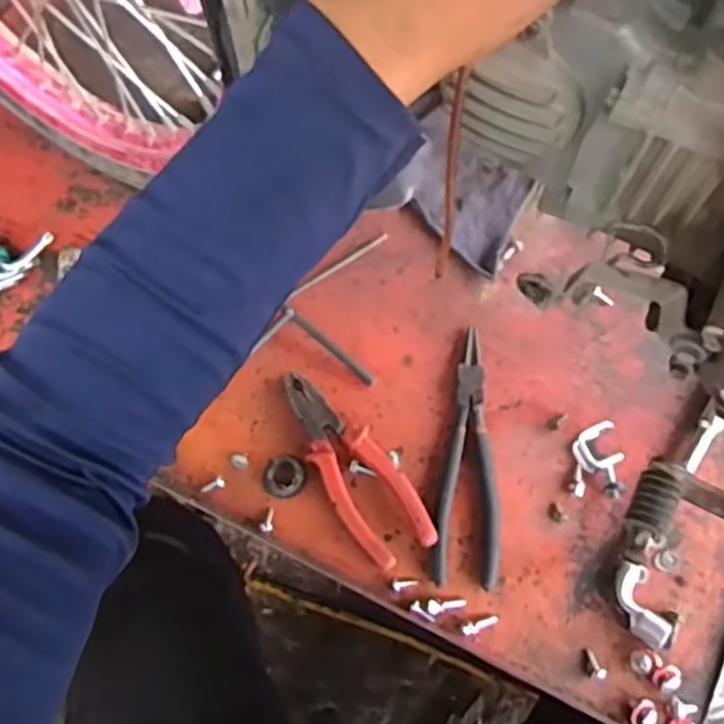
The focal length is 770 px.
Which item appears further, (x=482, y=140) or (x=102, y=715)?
(x=102, y=715)

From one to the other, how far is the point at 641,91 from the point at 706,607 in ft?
1.347

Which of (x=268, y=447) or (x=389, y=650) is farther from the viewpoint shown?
(x=389, y=650)

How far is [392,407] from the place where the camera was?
2.134 ft

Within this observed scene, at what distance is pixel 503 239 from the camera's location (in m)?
0.709

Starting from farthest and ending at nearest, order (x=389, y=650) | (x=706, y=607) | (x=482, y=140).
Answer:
(x=389, y=650), (x=706, y=607), (x=482, y=140)

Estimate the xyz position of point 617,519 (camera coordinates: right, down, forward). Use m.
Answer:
(0.198, 0.122, 0.597)

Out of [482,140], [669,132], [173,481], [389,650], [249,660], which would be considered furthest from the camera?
[389,650]

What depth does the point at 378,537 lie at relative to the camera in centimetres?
59.3

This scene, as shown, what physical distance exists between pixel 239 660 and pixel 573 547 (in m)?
0.326

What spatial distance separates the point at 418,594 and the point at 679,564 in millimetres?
200

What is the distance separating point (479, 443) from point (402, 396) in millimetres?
77

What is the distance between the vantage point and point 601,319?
676 mm

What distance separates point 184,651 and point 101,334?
0.482 meters

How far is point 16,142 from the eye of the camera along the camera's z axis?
77.6cm

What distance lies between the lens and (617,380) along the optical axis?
0.644 m

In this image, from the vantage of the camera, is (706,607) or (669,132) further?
(706,607)

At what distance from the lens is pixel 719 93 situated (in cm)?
31.0

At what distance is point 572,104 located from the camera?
13.63 inches

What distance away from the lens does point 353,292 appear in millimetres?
696

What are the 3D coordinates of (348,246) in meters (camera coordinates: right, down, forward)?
(-0.013, -0.108, 0.717)

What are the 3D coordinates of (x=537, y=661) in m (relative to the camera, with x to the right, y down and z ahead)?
(0.128, 0.217, 0.560)

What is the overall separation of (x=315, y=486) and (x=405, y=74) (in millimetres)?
405
